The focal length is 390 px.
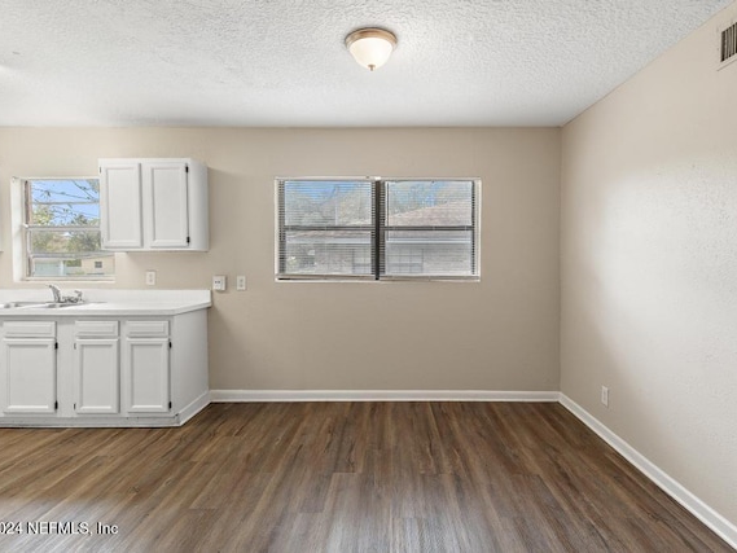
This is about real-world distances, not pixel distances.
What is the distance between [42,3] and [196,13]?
0.70m

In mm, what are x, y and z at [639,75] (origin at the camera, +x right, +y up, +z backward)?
(1742, 1291, -2410)

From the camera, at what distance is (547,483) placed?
2199mm

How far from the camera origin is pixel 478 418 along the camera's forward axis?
10.3 ft

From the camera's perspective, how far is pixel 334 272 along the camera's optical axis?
370cm

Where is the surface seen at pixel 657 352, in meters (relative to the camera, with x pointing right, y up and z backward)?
(1.73, -0.46, -2.24)

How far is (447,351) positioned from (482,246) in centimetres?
103

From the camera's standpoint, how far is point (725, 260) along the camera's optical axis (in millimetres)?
1770

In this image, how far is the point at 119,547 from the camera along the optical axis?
1.82m

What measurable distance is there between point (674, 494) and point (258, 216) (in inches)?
142

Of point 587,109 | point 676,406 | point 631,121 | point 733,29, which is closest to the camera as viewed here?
point 733,29

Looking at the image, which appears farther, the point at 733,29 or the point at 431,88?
the point at 431,88

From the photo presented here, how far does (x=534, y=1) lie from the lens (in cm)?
180

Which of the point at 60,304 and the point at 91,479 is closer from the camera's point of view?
the point at 91,479

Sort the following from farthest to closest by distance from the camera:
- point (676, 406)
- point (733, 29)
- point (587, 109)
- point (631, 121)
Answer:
1. point (587, 109)
2. point (631, 121)
3. point (676, 406)
4. point (733, 29)

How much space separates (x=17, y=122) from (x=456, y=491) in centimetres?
469

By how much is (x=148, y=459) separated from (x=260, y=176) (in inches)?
94.8

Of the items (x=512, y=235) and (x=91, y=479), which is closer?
(x=91, y=479)

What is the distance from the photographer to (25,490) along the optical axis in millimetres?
2305

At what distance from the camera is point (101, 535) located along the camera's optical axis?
191cm

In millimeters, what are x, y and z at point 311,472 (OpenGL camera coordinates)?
(-345, -1199, -2399)

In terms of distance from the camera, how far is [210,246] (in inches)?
145

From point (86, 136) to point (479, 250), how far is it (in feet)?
12.4
